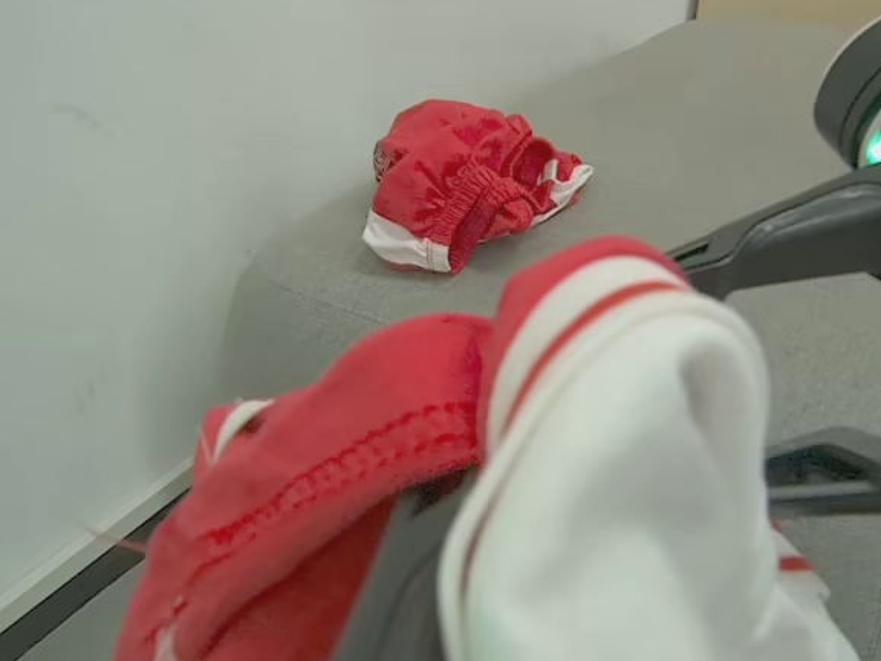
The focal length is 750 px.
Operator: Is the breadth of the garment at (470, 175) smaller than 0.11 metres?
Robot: no
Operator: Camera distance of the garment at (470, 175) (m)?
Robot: 0.540 metres
